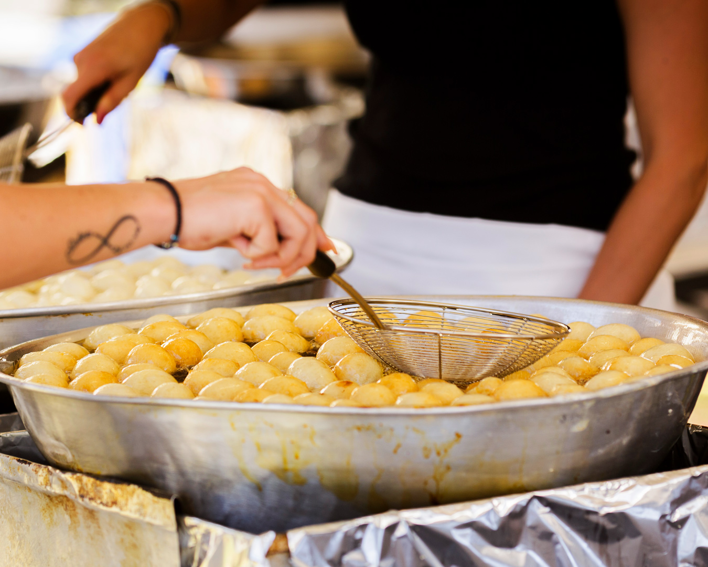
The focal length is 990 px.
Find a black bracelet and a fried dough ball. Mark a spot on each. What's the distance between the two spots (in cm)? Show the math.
Black bracelet: at (179, 212), depth ≈ 74.4 cm
Fried dough ball: at (122, 346), depth ≈ 86.7 cm
Offset in the image plane ≈ 12.9 cm
Depth offset = 86.7 − 74.4 = 12.3 cm
Straight-line distance = √(offset in the image plane² + depth offset²) = √(12.9² + 12.3²) = 17.8 cm
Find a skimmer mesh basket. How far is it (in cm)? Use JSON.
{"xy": [448, 338], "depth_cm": 76.5}
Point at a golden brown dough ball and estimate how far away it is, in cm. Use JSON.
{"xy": [218, 314], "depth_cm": 95.1}
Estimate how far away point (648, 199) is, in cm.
109.7
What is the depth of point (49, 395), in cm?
72.3
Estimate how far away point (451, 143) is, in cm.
119.9
